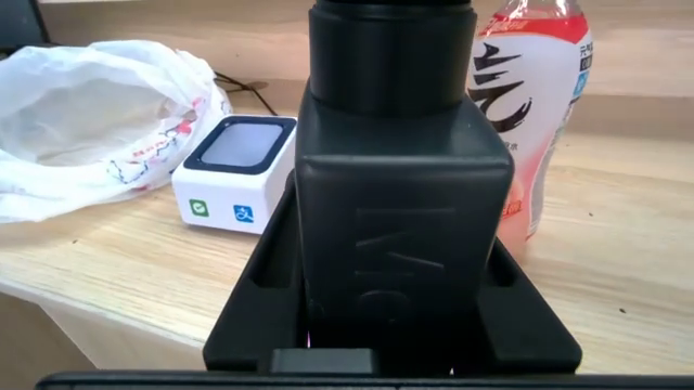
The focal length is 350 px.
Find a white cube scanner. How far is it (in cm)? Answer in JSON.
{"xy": [234, 173], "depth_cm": 30.3}
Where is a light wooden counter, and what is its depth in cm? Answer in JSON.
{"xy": [607, 282], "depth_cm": 26.4}
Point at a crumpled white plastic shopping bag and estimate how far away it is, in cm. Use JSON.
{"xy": [98, 103], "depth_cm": 53.0}
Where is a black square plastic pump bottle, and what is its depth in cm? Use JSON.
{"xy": [396, 195], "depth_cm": 5.8}
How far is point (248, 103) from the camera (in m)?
0.598
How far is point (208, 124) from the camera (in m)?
0.446
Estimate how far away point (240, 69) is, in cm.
69.5
